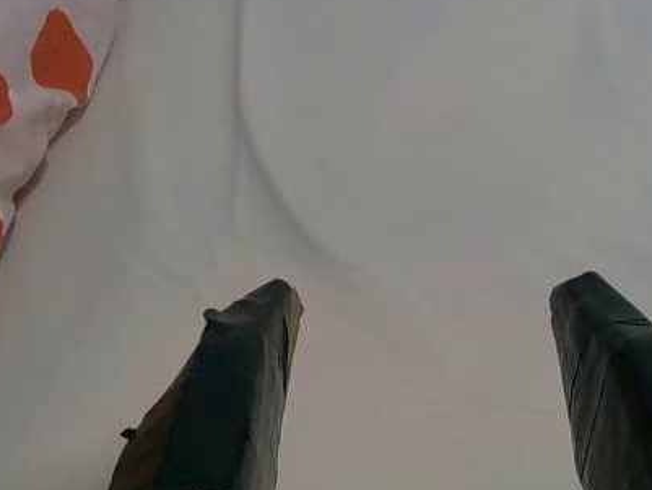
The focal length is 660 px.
Input: At what distance from the camera does the point at (610, 406) appear?
Output: 7.8 centimeters
Input: I'd like the distance from the camera to the point at (646, 44).
Output: 47.7 centimeters
Input: How far is the point at (374, 176) to the point at (236, 191)?
Output: 8.7 centimeters
Input: At what distance from the camera does the point at (399, 158) appear?
Output: 42.2 centimeters
Input: Please report the distance between the lens and the point at (236, 191).
Output: 41.3 centimeters
Input: Depth estimate for the point at (374, 176), please.
Output: 41.6 centimeters
Input: I want to know how far the point at (348, 111) is from the camera.
Output: 44.5 centimeters
